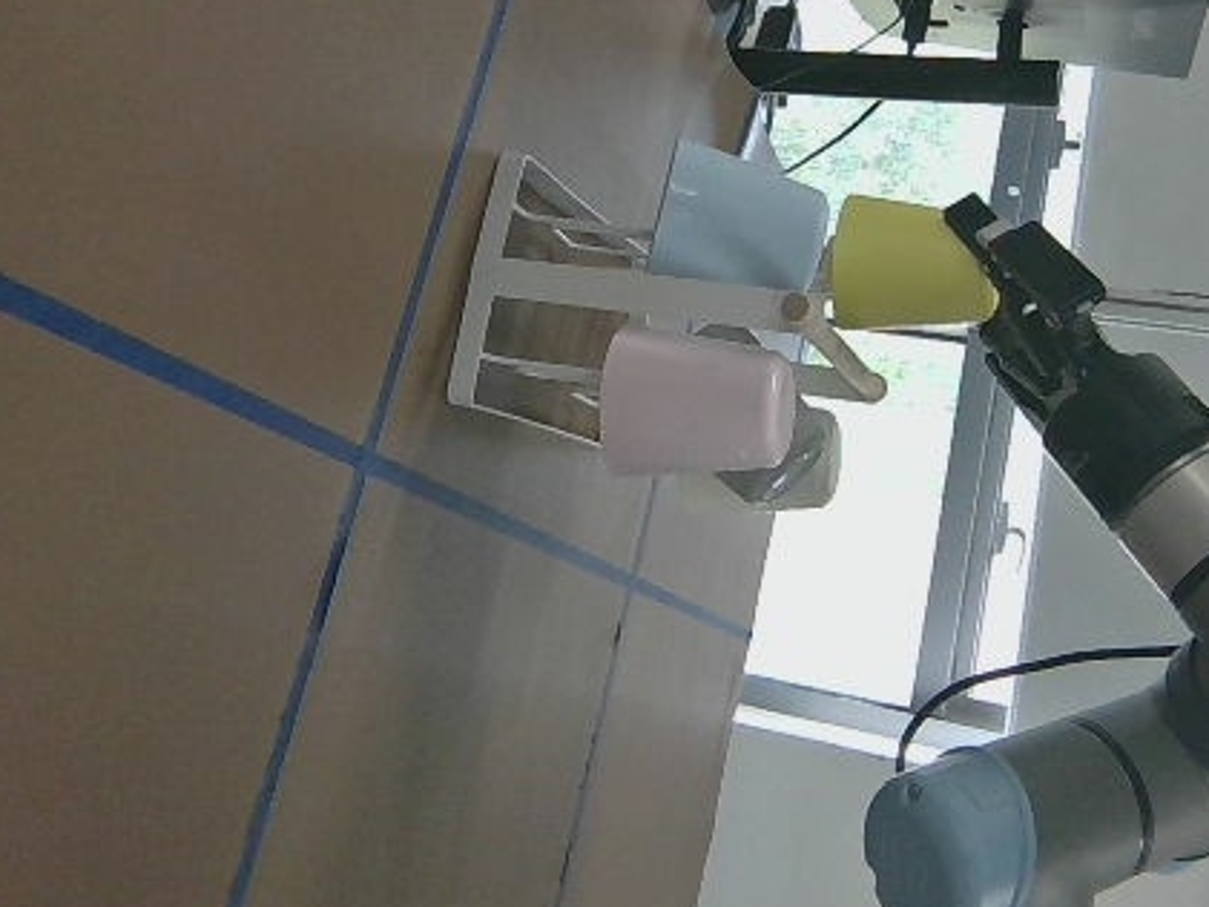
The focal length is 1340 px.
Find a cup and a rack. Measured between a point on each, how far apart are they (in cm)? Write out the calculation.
Cup: at (906, 262), depth ~ 71.1 cm
Rack: at (512, 317), depth ~ 71.2 cm
Difference in the image plane ~ 21.2 cm
Depth difference = 71.2 - 71.1 = 0.1 cm
Distance = sqrt(difference in the image plane**2 + depth difference**2) = sqrt(21.2**2 + 0.1**2) = 21.2 cm
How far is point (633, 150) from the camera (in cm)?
85.5
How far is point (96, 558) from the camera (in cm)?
44.1
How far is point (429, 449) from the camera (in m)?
0.65
